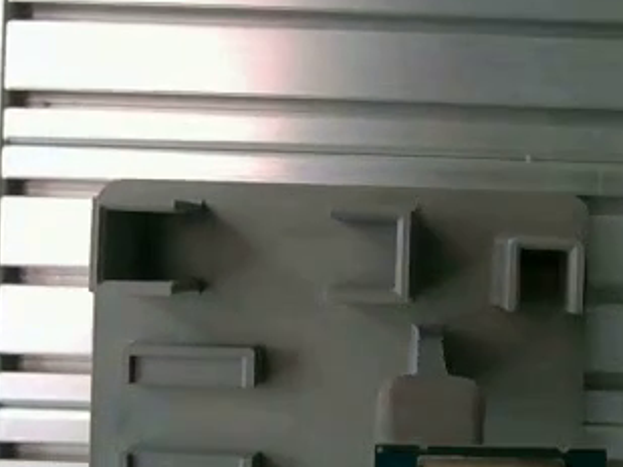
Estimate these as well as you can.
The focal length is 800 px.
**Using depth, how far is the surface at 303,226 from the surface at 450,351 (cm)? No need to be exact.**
9 cm

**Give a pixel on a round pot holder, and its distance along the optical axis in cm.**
I can't answer that: there isn't a round pot holder in the photo.

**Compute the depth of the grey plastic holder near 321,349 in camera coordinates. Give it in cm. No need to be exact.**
36 cm

